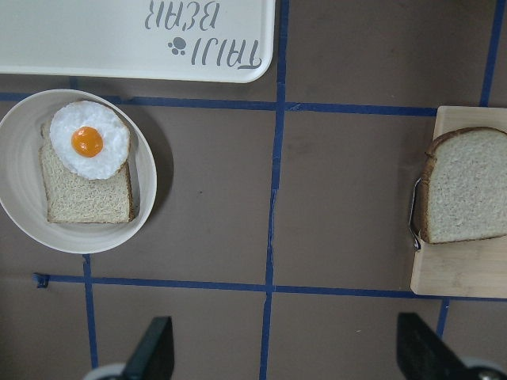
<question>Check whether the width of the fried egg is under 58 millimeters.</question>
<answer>No</answer>
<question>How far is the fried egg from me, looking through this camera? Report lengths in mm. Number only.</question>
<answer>418</answer>
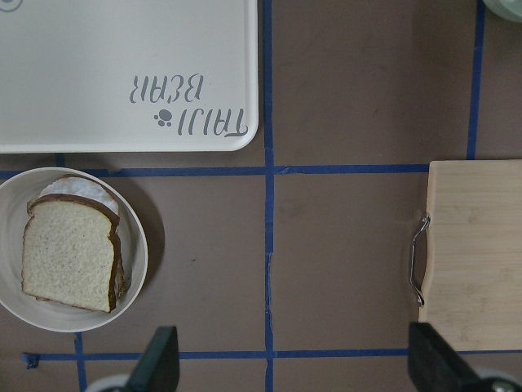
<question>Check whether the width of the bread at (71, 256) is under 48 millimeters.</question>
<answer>No</answer>
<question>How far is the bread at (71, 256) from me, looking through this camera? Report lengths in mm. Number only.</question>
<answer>422</answer>
